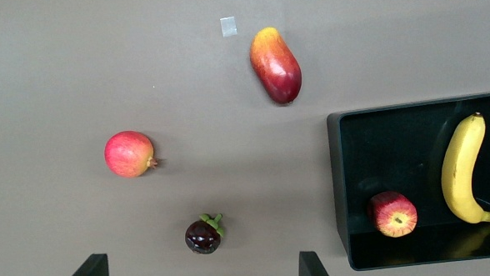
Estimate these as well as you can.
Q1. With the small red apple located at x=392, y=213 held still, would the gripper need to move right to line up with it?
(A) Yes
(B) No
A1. A

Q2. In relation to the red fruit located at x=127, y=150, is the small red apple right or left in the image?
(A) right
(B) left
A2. A

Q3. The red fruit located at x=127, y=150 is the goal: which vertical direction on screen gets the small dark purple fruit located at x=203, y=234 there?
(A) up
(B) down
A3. A

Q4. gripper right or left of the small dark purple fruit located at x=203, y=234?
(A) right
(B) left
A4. A

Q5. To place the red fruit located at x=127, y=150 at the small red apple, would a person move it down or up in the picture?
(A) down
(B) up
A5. A

